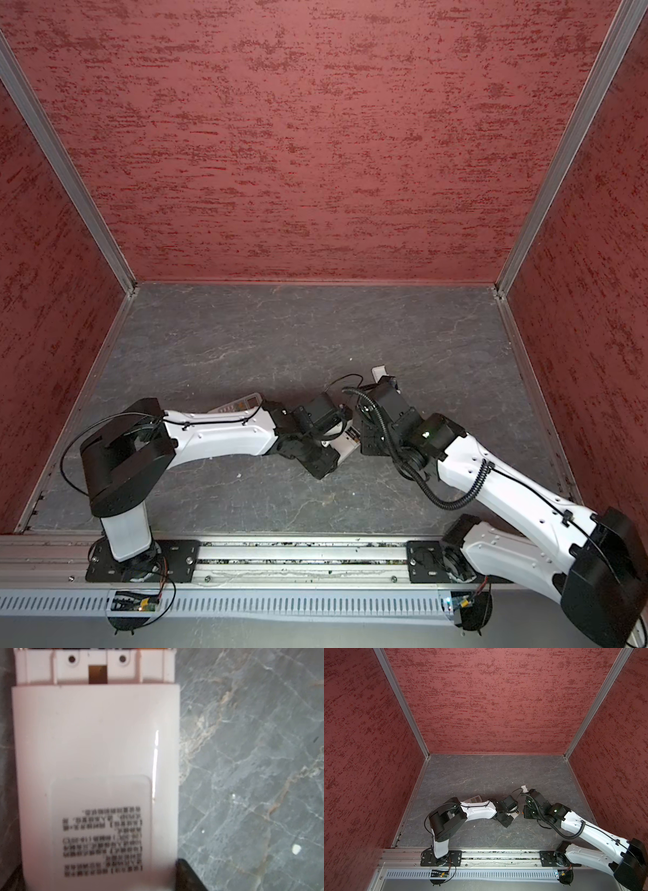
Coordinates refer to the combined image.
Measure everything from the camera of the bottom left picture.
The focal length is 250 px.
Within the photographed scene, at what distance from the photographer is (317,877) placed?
5.89 inches

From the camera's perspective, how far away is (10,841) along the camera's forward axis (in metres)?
0.086

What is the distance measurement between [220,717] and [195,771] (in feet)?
0.075

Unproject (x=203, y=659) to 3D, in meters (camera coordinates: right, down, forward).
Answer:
(0.015, -0.040, 0.100)

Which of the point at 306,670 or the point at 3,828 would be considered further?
the point at 306,670

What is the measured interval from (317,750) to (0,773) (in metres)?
0.134

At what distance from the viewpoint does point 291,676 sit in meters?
0.116

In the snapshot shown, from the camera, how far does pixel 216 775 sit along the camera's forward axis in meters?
0.115

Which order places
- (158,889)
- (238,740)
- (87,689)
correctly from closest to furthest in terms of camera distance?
1. (87,689)
2. (158,889)
3. (238,740)

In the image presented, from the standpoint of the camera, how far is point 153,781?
0.082 metres

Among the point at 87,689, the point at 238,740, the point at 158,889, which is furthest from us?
the point at 238,740

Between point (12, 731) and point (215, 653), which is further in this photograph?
point (215, 653)

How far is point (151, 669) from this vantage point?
7.8cm

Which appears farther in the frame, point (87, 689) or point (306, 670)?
point (306, 670)

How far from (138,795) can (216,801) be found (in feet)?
0.154

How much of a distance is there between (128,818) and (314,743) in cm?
9.3

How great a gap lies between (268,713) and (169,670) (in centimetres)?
5.5

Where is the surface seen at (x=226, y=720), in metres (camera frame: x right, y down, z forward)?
(0.025, -0.019, 0.110)

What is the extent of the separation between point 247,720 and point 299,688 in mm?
26

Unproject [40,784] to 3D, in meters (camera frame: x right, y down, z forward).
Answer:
(-0.036, 0.004, 0.069)

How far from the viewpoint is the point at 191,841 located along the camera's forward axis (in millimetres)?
118

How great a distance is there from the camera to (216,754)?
0.368 ft

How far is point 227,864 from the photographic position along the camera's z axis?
5.05 inches
